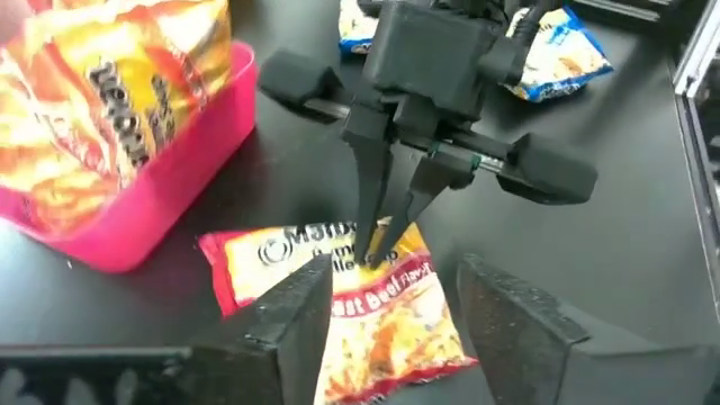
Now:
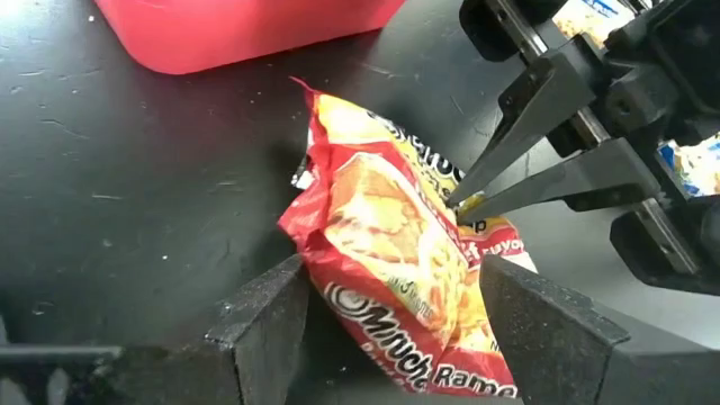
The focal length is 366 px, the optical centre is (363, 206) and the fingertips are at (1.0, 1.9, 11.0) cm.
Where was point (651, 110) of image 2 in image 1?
[429, 123]
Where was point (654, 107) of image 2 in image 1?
[428, 120]
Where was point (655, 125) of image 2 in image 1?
[445, 123]
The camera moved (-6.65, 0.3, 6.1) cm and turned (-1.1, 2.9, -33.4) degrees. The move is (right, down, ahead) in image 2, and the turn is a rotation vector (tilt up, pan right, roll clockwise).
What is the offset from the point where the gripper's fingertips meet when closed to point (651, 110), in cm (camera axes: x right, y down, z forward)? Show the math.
Same point in image 1: (429, 123)
Lens distortion: small
Without the rotation = (429, 123) rotated by (1.1, -2.9, 33.4) degrees = (448, 161)
Disparity in x = 448 - 651 = -203 px
Pixels from centre = 448 - 363 = 85 px
Depth = (focal length · move right - pixels from centre · move ahead) / disparity = (366 · (-6.65) - 85 · 6.1) / (-203) = (-2433.9 - 518.5) / (-203) = -2952.4 / (-203) = 14.5 cm
Right of the camera ≈ 11.6 cm
Down from the camera ≈ -3.8 cm
Offset = (right, down, depth) - fingertips = (11.6, -3.8, 14.5) - (1.0, 1.9, 11.0) = (10.6, -5.7, 3.5) cm
Between the fingers? no
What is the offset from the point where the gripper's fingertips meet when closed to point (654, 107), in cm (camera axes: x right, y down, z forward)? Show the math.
Same point in image 1: (428, 120)
Lens distortion: small
Without the rotation = (428, 120) rotated by (1.1, -2.9, 33.4) degrees = (448, 158)
Disparity in x = 448 - 654 = -206 px
Pixels from centre = 448 - 363 = 85 px
Depth = (focal length · move right - pixels from centre · move ahead) / disparity = (366 · (-6.65) - 85 · 6.1) / (-206) = (-2433.9 - 518.5) / (-206) = -2952.4 / (-206) = 14.3 cm
Right of the camera = (x - centre x) · depth / focal length = (654 - 363) · 14.3 / 366 = 11.4 cm
Down from the camera = (y - centre y) · depth / focal length = (107 - 206) · 14.3 / 366 = -3.9 cm
Offset = (right, down, depth) - fingertips = (11.4, -3.9, 14.3) - (1.0, 1.9, 11.0) = (10.4, -5.8, 3.3) cm
Between the fingers? no
